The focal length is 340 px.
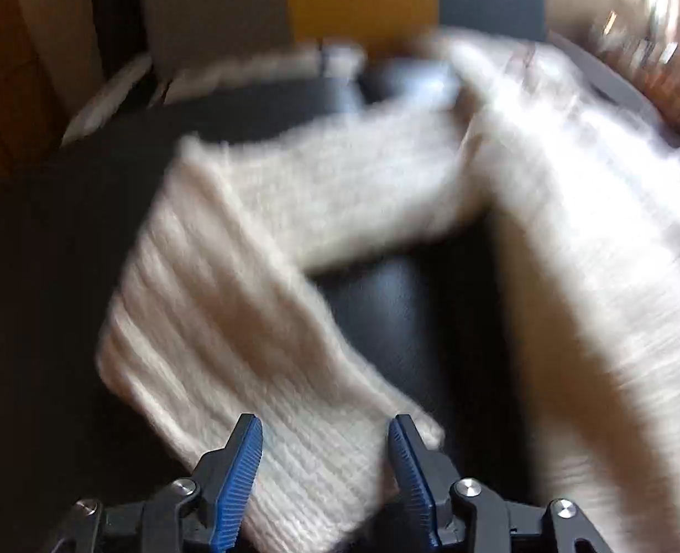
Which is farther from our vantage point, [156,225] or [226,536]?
[156,225]

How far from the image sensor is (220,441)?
119 mm

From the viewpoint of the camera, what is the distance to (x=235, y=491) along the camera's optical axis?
7.5 centimetres

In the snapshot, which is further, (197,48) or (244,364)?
(197,48)

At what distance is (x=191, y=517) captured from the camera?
6.1 cm

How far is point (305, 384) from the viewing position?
126mm

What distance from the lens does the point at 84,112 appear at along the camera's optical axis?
52.9 centimetres

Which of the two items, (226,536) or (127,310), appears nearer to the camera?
(226,536)

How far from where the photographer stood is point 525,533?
2.18 inches

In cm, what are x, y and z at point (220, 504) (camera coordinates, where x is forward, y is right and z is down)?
(6.4, -2.8, 5.3)

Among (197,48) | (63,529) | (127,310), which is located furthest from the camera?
(197,48)

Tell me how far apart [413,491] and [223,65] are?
908 mm

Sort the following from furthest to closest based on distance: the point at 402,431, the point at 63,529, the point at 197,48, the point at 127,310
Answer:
1. the point at 197,48
2. the point at 127,310
3. the point at 402,431
4. the point at 63,529

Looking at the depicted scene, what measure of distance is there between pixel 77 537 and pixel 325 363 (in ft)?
0.34

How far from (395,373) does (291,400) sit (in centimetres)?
5.8

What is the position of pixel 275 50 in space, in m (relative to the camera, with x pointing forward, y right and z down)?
(0.747, -0.158, -0.602)

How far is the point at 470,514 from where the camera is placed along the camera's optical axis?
0.06 metres

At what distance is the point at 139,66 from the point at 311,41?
456 mm

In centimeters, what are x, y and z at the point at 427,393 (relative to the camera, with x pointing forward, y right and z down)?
(15.4, 4.3, 5.5)

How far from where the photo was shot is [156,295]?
139mm

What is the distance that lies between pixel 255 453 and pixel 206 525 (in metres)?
0.04

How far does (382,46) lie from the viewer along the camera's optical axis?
2.516ft
